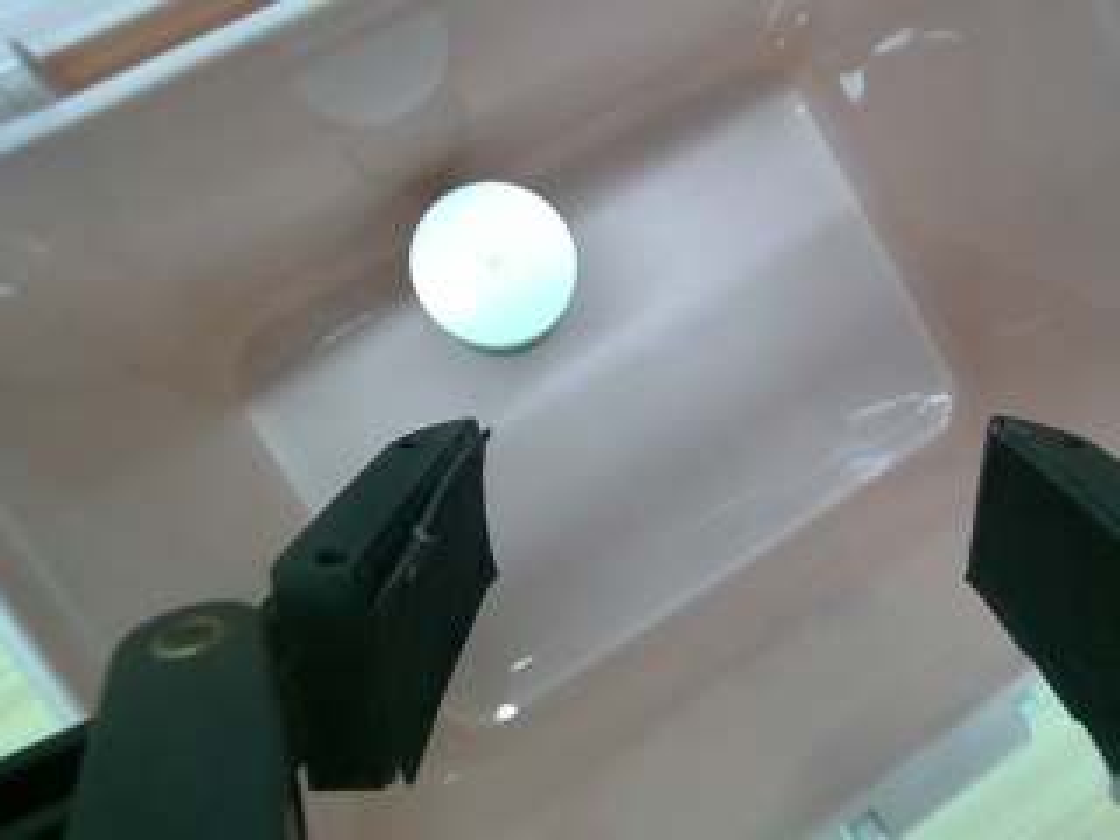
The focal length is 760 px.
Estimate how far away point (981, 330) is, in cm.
24.4
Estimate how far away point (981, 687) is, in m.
0.14
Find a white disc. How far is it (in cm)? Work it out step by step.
Position in the image: (495, 267)
Edges: (493, 183), (493, 348)
Apparent size = 348 - 183 = 165 px
True size ≈ 3.9 cm
Depth = focal length × true size / apparent size = 760 × 3.9 / 165 = 18.0 cm
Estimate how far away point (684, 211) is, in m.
0.25
